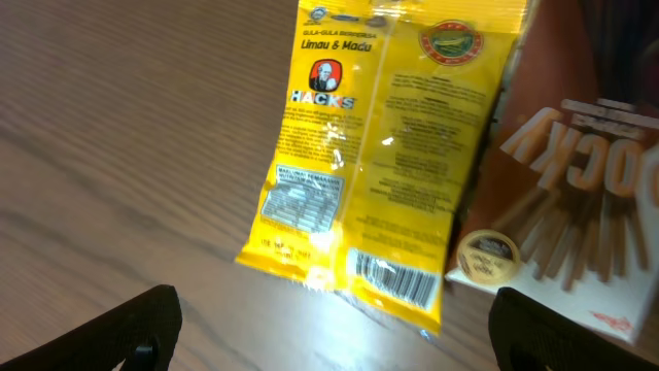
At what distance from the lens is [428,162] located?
0.489ft

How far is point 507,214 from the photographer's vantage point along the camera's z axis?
5.57 inches

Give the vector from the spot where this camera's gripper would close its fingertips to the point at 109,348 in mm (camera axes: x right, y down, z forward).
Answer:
(-44, -1, -28)

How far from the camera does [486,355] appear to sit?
173 millimetres

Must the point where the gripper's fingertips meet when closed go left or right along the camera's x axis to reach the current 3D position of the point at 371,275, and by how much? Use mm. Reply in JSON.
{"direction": "right", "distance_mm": 20}

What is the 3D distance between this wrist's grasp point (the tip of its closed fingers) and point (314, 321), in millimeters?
114

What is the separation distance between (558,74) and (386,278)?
11.3 cm

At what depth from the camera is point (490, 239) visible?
0.14 m

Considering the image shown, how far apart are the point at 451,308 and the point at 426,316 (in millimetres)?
27

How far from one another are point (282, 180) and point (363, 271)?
0.208ft

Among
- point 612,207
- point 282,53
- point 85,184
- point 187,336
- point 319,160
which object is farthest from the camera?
point 85,184

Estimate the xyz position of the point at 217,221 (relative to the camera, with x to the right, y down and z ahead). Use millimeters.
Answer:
(-74, 22, 216)

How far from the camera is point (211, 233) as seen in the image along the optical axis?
0.713 ft

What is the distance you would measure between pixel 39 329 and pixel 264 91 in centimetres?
26.9

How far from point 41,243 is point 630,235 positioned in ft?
1.23

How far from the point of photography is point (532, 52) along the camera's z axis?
0.14 m

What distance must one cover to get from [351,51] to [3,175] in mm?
307

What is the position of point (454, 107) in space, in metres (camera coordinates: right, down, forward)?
(0.055, -0.035, 0.149)

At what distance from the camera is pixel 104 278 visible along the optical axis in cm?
24.6

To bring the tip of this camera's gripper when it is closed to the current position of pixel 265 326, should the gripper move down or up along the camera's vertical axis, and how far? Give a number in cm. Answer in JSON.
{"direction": "down", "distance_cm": 5.4}

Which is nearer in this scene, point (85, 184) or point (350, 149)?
point (350, 149)

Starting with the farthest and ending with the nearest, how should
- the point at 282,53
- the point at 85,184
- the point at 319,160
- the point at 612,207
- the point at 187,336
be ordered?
the point at 85,184 → the point at 187,336 → the point at 282,53 → the point at 319,160 → the point at 612,207

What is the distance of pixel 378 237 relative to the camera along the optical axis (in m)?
0.15

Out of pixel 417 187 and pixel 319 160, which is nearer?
pixel 417 187

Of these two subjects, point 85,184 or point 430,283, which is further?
point 85,184

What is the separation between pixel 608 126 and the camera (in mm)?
129

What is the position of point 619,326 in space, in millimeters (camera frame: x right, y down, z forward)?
(117, 57, 134)
